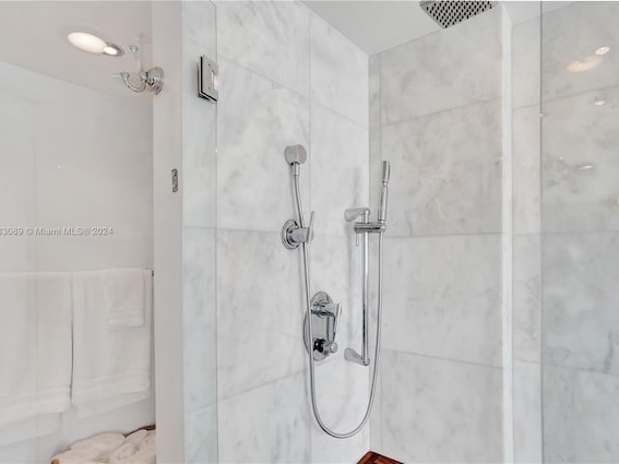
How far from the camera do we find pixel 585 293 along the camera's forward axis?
40.9 inches

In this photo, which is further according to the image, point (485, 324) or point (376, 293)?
point (376, 293)

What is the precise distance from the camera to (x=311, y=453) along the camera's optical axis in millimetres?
1285

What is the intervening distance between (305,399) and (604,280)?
0.94m

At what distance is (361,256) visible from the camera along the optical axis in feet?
5.10

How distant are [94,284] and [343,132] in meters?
0.99

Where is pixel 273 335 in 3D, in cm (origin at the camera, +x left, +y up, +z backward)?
(11, -31, -117)

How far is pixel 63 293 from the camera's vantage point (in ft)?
2.82

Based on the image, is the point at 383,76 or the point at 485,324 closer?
the point at 485,324

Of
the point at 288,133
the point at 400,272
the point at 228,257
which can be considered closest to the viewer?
the point at 228,257

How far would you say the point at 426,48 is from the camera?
1.46 meters

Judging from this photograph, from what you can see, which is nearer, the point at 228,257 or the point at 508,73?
the point at 228,257

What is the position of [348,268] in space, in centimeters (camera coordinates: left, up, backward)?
(-15, -14, -150)

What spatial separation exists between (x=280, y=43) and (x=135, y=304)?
2.88 ft

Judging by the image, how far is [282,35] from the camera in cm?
123

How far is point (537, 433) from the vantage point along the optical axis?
50.0 inches

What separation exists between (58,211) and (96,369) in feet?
1.22

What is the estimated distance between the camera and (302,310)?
4.18 feet

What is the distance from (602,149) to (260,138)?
93 cm

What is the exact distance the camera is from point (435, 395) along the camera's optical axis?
1.40 m

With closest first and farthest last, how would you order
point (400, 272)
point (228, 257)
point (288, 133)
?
point (228, 257), point (288, 133), point (400, 272)

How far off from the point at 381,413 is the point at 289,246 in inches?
33.2

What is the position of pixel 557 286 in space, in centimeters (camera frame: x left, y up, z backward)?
(-73, -16, -111)
